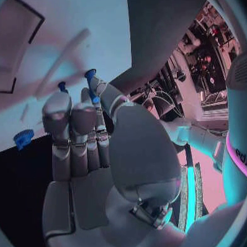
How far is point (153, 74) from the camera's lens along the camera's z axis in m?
0.46

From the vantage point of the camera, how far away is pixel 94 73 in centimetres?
11.9

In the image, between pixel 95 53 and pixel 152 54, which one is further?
pixel 152 54

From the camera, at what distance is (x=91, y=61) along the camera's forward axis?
10.6cm

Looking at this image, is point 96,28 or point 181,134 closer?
point 96,28

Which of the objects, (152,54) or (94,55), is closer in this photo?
(94,55)

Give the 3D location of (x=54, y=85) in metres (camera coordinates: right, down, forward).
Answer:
(-0.099, -0.043, 0.089)

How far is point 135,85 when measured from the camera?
453 millimetres

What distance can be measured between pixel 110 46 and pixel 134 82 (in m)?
0.31

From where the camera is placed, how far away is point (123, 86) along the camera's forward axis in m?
0.34

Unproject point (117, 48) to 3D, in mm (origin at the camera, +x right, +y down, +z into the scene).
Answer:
(-8, -98, 115)

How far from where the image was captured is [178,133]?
15.63 inches

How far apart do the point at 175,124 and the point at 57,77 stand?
495 mm

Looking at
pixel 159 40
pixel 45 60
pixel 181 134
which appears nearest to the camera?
pixel 45 60

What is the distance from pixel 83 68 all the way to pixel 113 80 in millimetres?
133

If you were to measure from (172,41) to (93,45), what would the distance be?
238mm

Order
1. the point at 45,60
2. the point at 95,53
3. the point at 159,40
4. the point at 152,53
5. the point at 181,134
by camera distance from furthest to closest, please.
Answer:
1. the point at 181,134
2. the point at 152,53
3. the point at 159,40
4. the point at 95,53
5. the point at 45,60

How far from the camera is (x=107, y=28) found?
0.07 m

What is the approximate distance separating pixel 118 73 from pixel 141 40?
0.10m

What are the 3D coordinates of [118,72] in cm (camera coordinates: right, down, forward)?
(-1.2, -10.4, 19.9)

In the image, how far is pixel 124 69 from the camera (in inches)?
7.87

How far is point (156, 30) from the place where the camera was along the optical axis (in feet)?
0.39

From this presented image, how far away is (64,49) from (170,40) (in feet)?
0.86
